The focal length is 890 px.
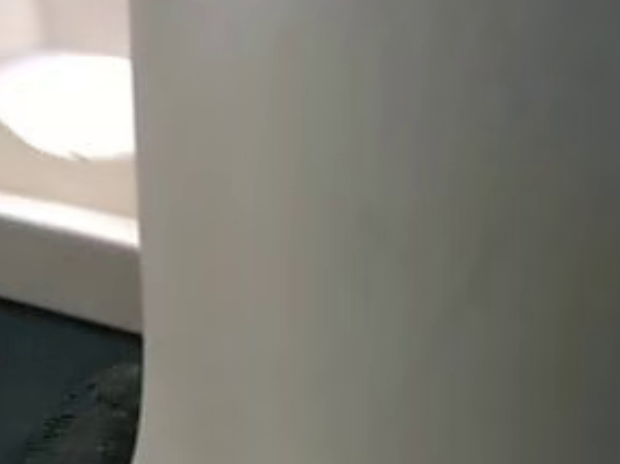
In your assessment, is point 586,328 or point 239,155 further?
point 239,155

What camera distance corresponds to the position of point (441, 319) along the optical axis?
7.4 centimetres

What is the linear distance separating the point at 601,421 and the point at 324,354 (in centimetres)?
2.4

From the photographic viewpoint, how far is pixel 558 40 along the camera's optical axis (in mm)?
72

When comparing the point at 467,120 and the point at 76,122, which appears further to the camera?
the point at 76,122

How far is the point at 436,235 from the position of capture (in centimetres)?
7.5

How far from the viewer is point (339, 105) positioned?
3.16 inches

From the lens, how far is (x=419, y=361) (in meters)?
0.074

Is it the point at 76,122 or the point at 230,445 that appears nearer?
the point at 230,445

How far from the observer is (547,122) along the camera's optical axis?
7.2 cm

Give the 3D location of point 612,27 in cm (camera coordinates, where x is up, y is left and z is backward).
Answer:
(1.7, -2.4, -7.1)

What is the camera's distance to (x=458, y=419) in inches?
2.79

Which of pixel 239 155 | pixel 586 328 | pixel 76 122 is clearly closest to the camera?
pixel 586 328

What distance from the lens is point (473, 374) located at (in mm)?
72

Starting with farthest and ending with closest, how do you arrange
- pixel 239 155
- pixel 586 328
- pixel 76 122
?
1. pixel 76 122
2. pixel 239 155
3. pixel 586 328

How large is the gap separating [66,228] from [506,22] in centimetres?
19.8

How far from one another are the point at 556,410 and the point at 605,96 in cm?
2.6

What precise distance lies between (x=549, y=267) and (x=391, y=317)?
1.4 cm

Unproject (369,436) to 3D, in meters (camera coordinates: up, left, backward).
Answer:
(-0.017, -0.005, -0.072)

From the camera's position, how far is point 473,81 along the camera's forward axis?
0.244 feet

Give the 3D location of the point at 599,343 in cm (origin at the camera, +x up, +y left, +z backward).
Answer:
(-0.9, -2.4, -7.0)
